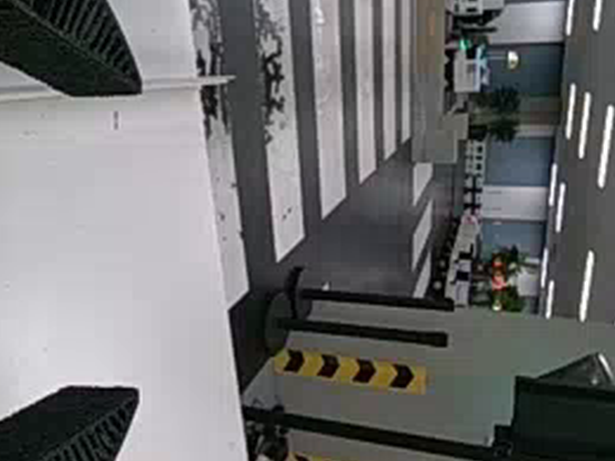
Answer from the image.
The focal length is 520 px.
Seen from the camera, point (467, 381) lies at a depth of 238 cm.
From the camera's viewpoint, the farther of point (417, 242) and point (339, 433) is point (417, 242).
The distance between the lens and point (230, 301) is 224 cm.
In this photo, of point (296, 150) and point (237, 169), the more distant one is point (296, 150).
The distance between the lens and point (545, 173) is 1302 cm.
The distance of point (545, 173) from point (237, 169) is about 1263 cm.
